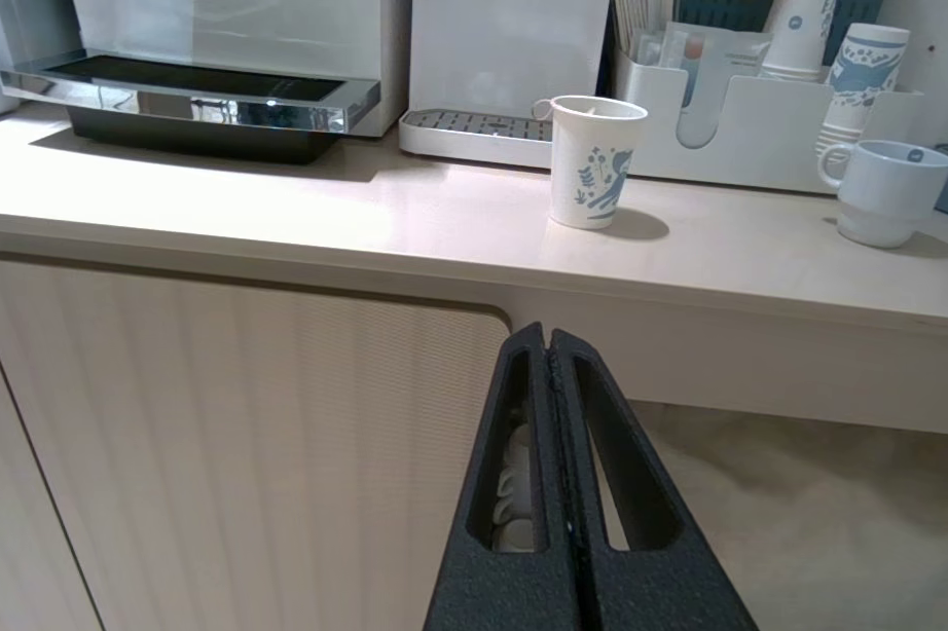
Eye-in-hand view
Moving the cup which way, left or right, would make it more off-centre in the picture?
right
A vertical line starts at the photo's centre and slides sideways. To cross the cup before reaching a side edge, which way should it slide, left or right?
right
